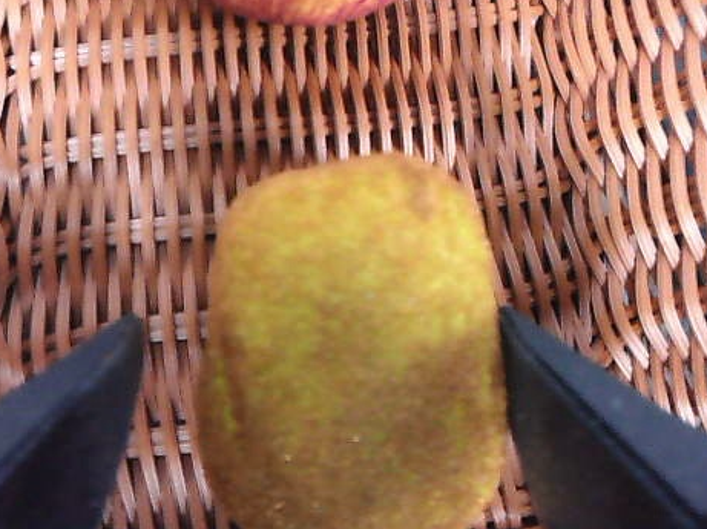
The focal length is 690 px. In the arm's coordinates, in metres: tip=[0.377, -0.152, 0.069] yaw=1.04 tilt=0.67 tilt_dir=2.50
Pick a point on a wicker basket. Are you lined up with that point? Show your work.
Wicker basket: at (45, 120)
Going straight down, the gripper lands at: (326, 330)
Offset right in the image ~ -0.062 m
Offset up in the image ~ 0.049 m
Image right, in the arm's axes = (cos(yaw), sin(yaw)) = (cos(1.04), sin(1.04)) = (0.506, 0.862)
Image up, in the arm's axes = (-sin(yaw), cos(yaw)) = (-0.862, 0.506)
Move = offset right * image right + offset up * image up = -0.062 * (0.506, 0.862) + 0.049 * (-0.862, 0.506) = (-0.074, -0.029) m
Goal = tip + move = (0.377, -0.152) + (-0.074, -0.029) = (0.303, -0.181) m
Length of the move = sqrt((-0.074)**2 + (-0.029)**2) = 0.079 m
Lined up (within 0.02 m)? 0.079 >= 0.02, so no
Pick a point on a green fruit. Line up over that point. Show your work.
Green fruit: at (351, 400)
Going straight down, the gripper lands at: (326, 330)
Offset right in the image ~ 0.002 m
Offset up in the image ~ -0.012 m
Image right, in the arm's axes = (cos(yaw), sin(yaw)) = (cos(1.04), sin(1.04)) = (0.506, 0.862)
Image up, in the arm's axes = (-sin(yaw), cos(yaw)) = (-0.862, 0.506)
Move = offset right * image right + offset up * image up = 0.002 * (0.506, 0.862) + (-0.012) * (-0.862, 0.506) = (0.011, -0.004) m
Goal = tip + move = (0.377, -0.152) + (0.011, -0.004) = (0.388, -0.156) m
Length of the move = sqrt(0.011**2 + (-0.004)**2) = 0.012 m
Lined up to begin with (within 0.02 m)? 0.012 < 0.02, so yes
